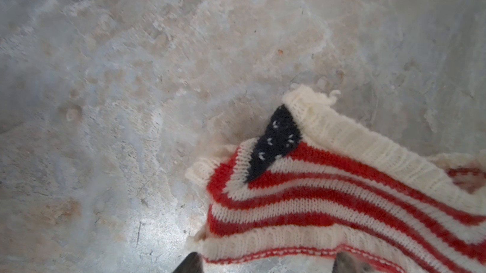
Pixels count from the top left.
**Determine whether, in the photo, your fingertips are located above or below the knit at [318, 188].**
below

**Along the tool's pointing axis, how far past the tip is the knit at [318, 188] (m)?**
about 0.03 meters

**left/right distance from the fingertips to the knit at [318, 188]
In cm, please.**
3 centimeters right

